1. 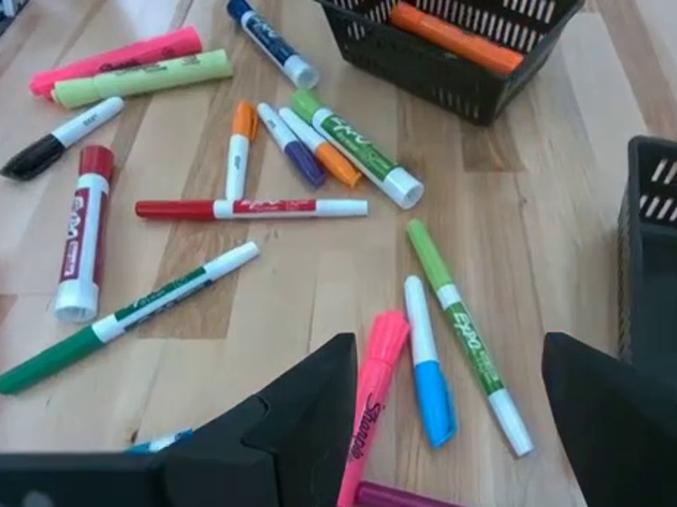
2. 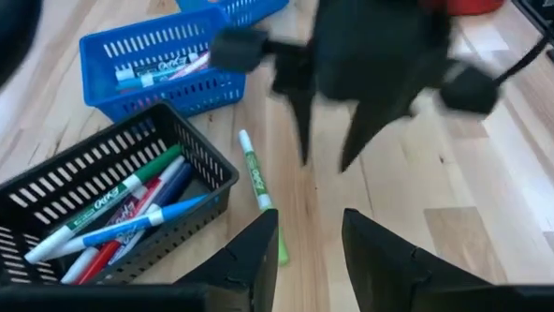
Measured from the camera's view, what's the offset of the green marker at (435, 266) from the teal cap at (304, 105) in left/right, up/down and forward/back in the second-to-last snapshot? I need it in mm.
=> 84 mm right; 108 mm down; 60 mm back.
